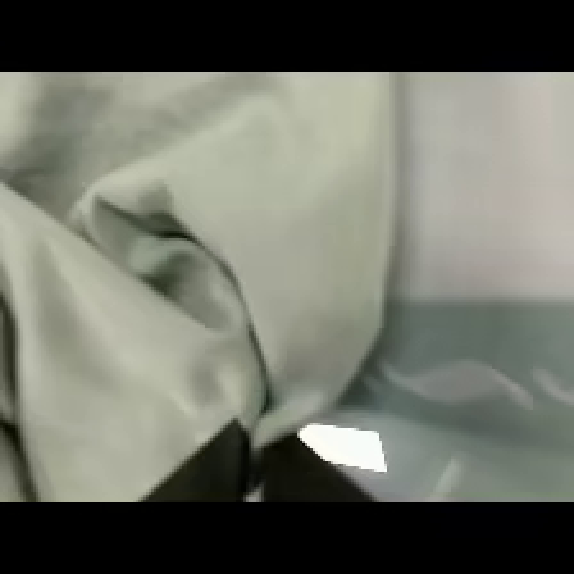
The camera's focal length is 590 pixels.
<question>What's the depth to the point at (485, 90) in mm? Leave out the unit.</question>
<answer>115</answer>
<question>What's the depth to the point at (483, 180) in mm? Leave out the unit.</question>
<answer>122</answer>
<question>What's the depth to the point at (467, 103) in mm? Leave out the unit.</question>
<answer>118</answer>
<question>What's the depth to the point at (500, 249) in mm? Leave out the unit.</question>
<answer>126</answer>
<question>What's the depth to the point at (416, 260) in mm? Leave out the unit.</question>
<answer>139</answer>
